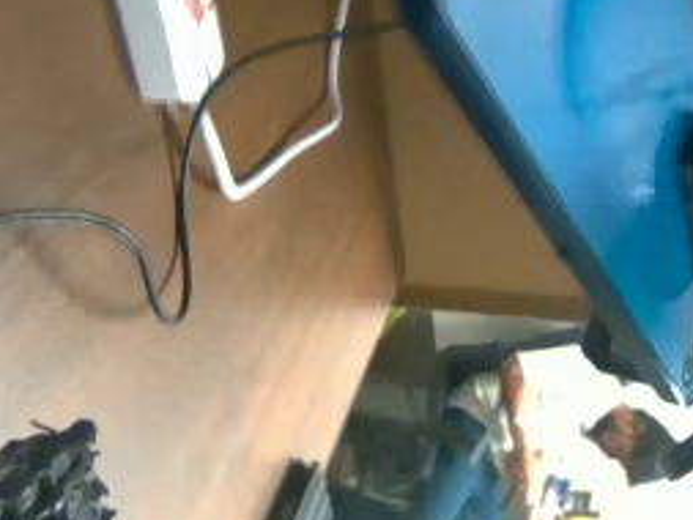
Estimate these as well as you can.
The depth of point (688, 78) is 19.8 centimetres.
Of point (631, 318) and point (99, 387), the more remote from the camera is point (99, 387).
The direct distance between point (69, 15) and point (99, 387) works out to 18.3 centimetres.
